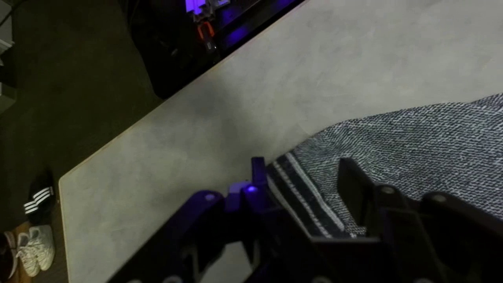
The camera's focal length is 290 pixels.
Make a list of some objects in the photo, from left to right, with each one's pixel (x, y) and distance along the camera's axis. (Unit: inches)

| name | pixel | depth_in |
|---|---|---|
| white sneaker | [26, 252] | 68.4 |
| white sneaker | [41, 239] | 66.8 |
| gray striped towel | [455, 149] | 13.3 |

